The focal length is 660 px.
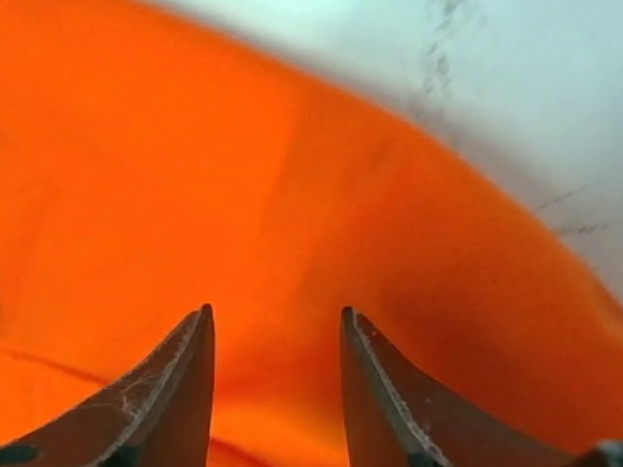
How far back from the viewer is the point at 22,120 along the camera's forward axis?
194 mm

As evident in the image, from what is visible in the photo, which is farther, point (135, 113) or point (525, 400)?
point (135, 113)

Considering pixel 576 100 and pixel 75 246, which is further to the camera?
pixel 75 246

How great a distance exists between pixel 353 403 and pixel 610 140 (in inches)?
3.44

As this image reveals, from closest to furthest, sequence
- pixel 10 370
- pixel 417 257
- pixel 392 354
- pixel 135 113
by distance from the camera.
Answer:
pixel 392 354 < pixel 417 257 < pixel 135 113 < pixel 10 370

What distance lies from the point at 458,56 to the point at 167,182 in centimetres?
8.4

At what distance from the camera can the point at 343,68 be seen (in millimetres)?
170

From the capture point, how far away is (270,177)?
17.1 cm

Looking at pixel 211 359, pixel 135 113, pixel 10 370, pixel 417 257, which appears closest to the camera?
pixel 211 359

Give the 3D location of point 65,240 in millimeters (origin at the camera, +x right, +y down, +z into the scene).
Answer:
(-75, 2, 198)

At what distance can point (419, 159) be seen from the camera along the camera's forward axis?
158mm

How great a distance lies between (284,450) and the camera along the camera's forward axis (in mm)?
179

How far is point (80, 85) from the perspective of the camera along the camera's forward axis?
0.185 metres

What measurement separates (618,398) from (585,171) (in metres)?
0.053

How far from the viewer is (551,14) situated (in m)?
0.154

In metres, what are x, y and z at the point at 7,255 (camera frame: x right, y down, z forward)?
(-0.097, 0.007, 0.206)

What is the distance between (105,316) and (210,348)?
0.074 meters

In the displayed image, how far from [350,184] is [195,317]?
51mm

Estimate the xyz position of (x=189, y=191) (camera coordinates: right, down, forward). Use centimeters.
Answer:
(-3.4, -1.2, 18.2)

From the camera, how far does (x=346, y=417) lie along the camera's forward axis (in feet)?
0.449

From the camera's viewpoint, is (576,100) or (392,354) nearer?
(392,354)

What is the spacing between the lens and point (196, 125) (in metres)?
0.176

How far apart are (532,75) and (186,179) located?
0.092 m
